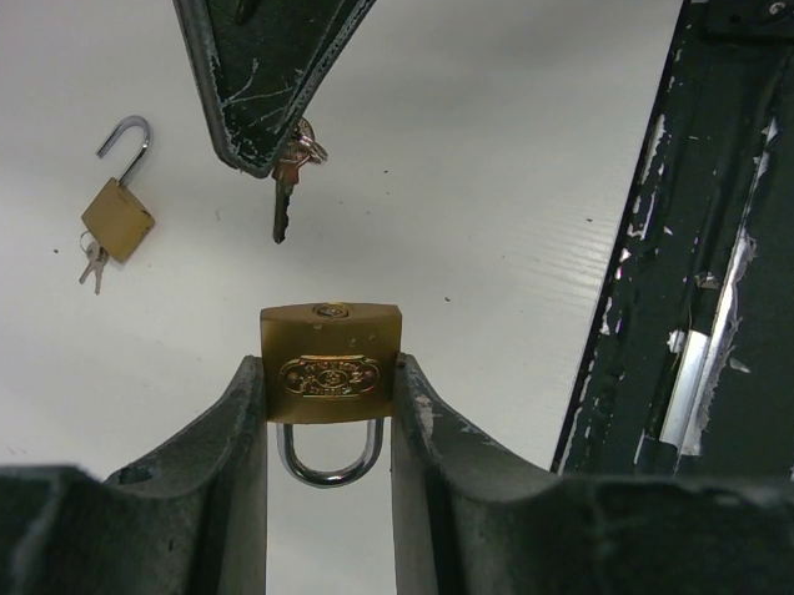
sensor-to-silver key @ (96, 252) distance	50 cm.
the brass padlock @ (327, 342) camera range	14 cm.
breadth of the brass padlock @ (327, 342)	3 cm.
